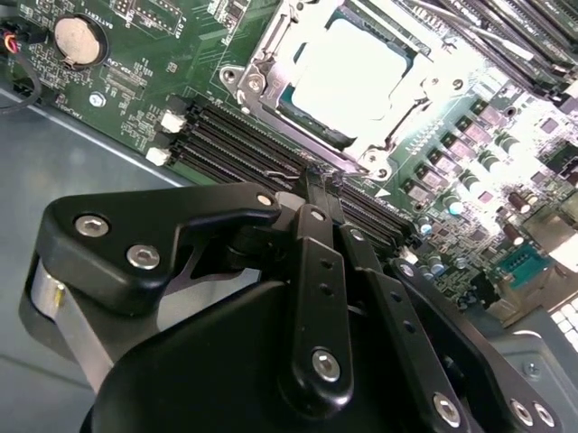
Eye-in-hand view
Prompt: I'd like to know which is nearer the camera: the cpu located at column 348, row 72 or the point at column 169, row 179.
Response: the cpu located at column 348, row 72

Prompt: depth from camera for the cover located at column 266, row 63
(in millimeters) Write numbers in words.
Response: one hundred sixty-four millimetres

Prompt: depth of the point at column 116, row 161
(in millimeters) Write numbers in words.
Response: one hundred eighty-five millimetres

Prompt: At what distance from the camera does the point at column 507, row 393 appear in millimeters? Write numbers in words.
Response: eighty millimetres

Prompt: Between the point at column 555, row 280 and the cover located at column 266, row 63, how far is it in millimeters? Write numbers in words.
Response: one hundred ninety-seven millimetres

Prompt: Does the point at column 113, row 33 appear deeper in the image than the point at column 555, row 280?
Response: no

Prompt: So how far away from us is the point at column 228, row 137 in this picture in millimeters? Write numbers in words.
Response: one hundred eighty-five millimetres

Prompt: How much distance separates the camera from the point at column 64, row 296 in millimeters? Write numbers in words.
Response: seventy-one millimetres

